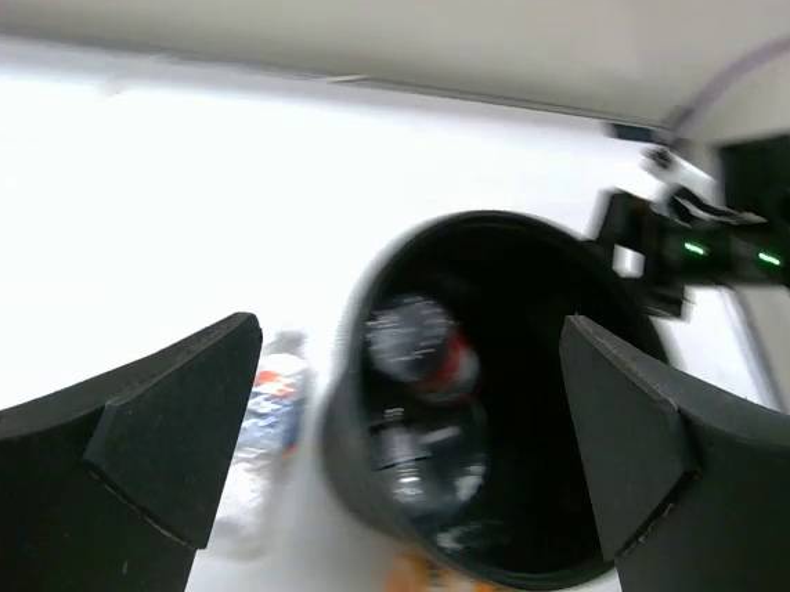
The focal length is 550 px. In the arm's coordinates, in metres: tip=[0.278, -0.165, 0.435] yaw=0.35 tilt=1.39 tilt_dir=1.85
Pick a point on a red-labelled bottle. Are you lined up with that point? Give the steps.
Red-labelled bottle: at (419, 349)
Spot straight below the gripper: (258, 484)
Gap right in the image ≈ 0.090 m
Gap up in the image ≈ 0.083 m
Image right, in the arm's axes = (cos(yaw), sin(yaw)) = (cos(0.35), sin(0.35)) = (0.939, 0.343)
Image up, in the arm's axes = (-sin(yaw), cos(yaw)) = (-0.343, 0.939)
Move = gap right · image right + gap up · image up = 0.090 · (0.939, 0.343) + 0.083 · (-0.343, 0.939) = (0.056, 0.109) m
New position = tip + move = (0.278, -0.165) + (0.056, 0.109) = (0.334, -0.056) m
Length of the move = √(0.056² + 0.109²) = 0.123 m
Lined up (within 0.02 m)? 0.123 ≥ 0.02, so no
